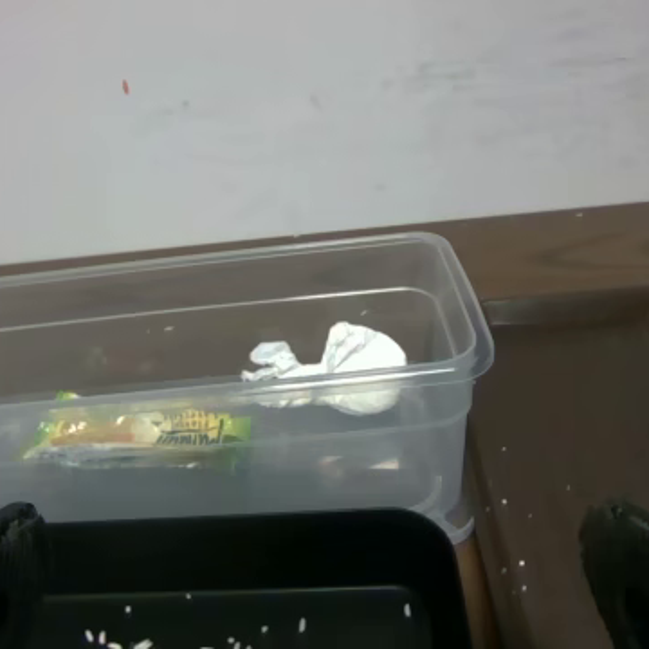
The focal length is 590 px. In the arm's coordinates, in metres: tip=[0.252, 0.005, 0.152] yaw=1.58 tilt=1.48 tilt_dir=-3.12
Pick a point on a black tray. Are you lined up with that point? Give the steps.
Black tray: at (256, 543)
Where the gripper would land if lowered vertically: below the picture
Gap right in the picture ≈ -0.038 m
Gap up in the picture ≈ 0.109 m
Picture right, in the arm's axes = (cos(yaw), sin(yaw)) = (cos(1.58), sin(1.58)) = (-0.009, 1.000)
Picture up, in the arm's axes = (-sin(yaw), cos(yaw)) = (-1.000, -0.009)
Move = gap right × picture right + gap up × picture up = -0.038 × (-0.009, 1.000) + 0.109 × (-1.000, -0.009) = (-0.109, -0.039) m
Target = tip + move = (0.252, 0.005) + (-0.109, -0.039) = (0.143, -0.034) m
Length of the move = √((-0.109)² + (-0.039)²) = 0.116 m
Lined up (within 0.02 m)? 0.116 ≥ 0.02, so no
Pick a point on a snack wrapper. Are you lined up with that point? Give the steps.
Snack wrapper: at (143, 429)
Where the gripper would land if lowered vertically: below the picture
Gap right in the picture ≈ -0.077 m
Gap up in the picture ≈ 0.119 m
Picture right, in the arm's axes = (cos(yaw), sin(yaw)) = (cos(1.58), sin(1.58)) = (-0.009, 1.000)
Picture up, in the arm's axes = (-sin(yaw), cos(yaw)) = (-1.000, -0.009)
Move = gap right × picture right + gap up × picture up = -0.077 × (-0.009, 1.000) + 0.119 × (-1.000, -0.009) = (-0.118, -0.078) m
Target = tip + move = (0.252, 0.005) + (-0.118, -0.078) = (0.134, -0.073) m
Length of the move = √((-0.118)² + (-0.078)²) = 0.141 m
Lined up (within 0.02 m)? 0.141 ≥ 0.02, so no
